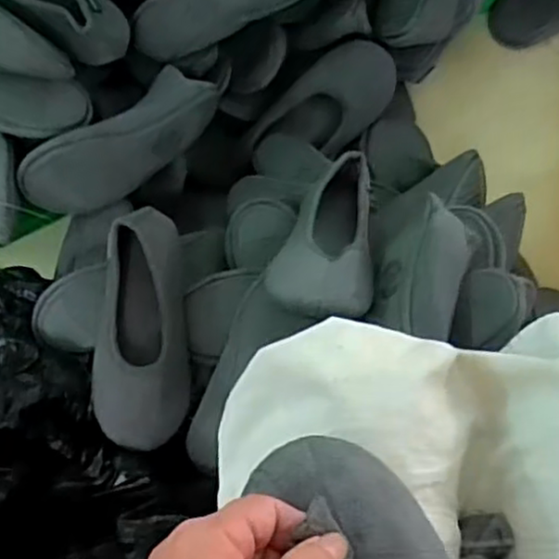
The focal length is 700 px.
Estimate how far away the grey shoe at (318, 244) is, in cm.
65.6
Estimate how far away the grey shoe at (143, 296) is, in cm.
70.9
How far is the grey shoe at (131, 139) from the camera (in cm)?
78.2
